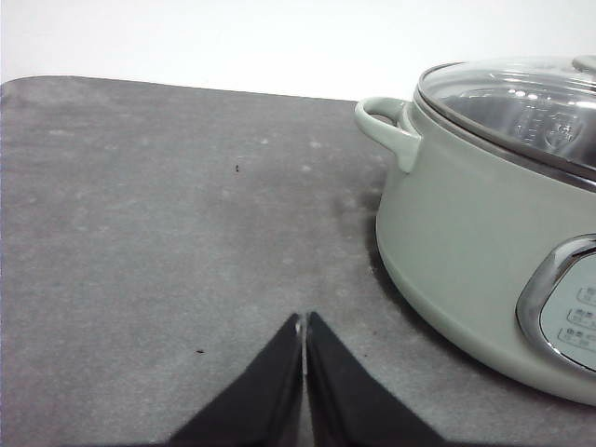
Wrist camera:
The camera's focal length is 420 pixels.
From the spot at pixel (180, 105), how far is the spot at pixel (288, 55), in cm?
approx 19.6 cm
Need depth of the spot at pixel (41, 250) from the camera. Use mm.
318 mm from the camera.
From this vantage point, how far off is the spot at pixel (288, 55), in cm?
Roughly 68.7 cm from the viewpoint.
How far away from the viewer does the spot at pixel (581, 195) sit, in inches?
Estimated at 7.2 in.
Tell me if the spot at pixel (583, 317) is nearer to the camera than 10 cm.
nope
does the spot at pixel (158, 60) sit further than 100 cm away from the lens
nope
